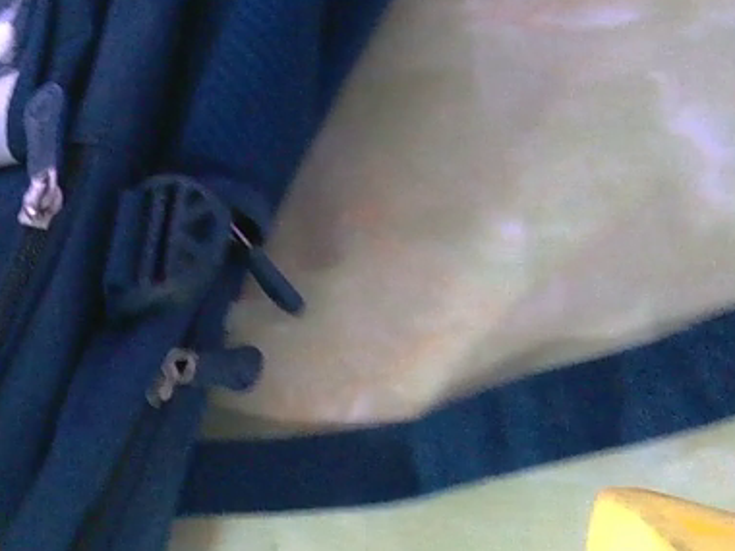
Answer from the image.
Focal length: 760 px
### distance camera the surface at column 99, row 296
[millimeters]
190 millimeters.

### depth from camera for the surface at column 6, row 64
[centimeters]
21.9 centimeters.

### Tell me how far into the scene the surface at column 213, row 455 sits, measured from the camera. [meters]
0.253 meters.

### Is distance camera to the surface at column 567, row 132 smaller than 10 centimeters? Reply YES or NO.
NO.

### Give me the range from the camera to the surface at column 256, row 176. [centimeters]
19.3 centimeters.

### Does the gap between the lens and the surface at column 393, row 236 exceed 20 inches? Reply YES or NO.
NO.

